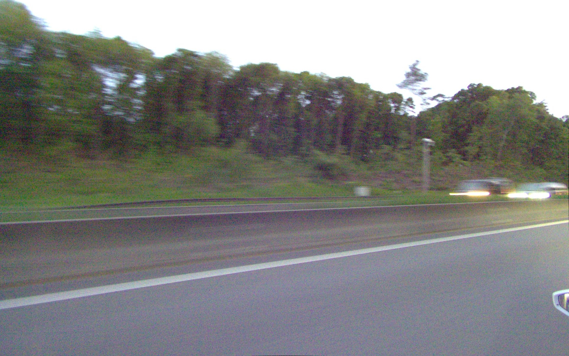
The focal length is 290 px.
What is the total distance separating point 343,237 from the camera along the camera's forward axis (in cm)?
693

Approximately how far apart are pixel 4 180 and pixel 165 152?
2323 centimetres

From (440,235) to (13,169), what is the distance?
52.5 meters

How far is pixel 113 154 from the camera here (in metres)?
50.7

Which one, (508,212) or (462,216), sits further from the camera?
(508,212)

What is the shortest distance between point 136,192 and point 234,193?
8.71 m

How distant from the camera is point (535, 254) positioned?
639 cm

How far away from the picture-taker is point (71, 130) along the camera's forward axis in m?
47.8

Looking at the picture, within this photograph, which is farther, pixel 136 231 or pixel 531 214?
pixel 531 214

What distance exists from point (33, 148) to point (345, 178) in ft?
164

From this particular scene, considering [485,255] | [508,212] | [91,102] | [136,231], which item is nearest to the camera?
[136,231]

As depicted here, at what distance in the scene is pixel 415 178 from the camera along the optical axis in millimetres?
48889

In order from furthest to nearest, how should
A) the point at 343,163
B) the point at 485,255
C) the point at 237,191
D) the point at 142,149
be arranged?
1. the point at 142,149
2. the point at 343,163
3. the point at 237,191
4. the point at 485,255

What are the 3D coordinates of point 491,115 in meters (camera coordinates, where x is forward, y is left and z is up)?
(74.55, -52.26, 15.74)

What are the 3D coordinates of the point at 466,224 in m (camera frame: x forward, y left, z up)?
(9.66, -5.95, -1.40)

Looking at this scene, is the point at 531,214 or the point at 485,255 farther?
the point at 531,214

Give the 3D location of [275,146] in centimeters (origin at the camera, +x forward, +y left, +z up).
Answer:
(6826, 257, 744)

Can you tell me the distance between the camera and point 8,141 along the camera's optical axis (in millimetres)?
47273

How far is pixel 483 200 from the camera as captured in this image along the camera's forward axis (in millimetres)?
12249

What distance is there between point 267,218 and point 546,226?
1087 centimetres

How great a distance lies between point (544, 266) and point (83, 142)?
211 feet

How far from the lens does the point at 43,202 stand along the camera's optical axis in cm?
2111

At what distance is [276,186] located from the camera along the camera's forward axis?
32999 mm
